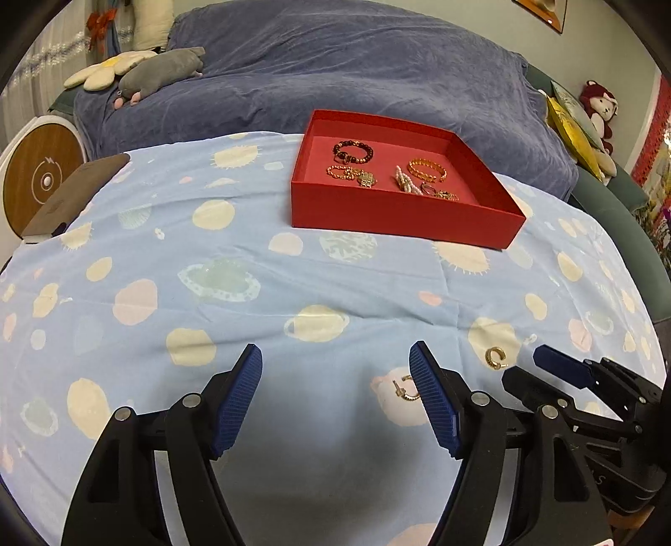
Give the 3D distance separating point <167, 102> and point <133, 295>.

Approximately 873 mm.

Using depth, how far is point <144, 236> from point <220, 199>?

Around 91 mm.

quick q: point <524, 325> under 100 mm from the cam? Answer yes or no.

no

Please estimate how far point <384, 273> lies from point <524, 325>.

It's about 145 mm.

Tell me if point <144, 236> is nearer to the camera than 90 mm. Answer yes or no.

no

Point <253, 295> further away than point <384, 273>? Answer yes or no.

no

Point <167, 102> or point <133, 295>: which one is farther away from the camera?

Point <167, 102> is further away.

